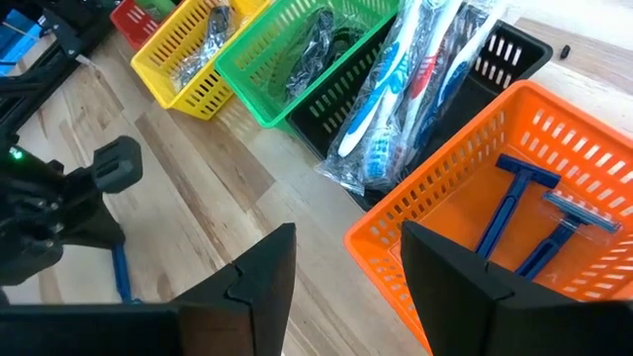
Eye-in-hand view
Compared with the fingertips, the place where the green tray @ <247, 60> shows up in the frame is higher.
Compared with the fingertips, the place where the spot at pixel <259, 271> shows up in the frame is lower.
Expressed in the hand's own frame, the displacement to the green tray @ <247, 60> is 0.088 m to the left, 0.054 m up and 0.250 m forward.
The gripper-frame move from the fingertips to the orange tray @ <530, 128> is 0.126 m to the right, 0.013 m up and 0.114 m forward.
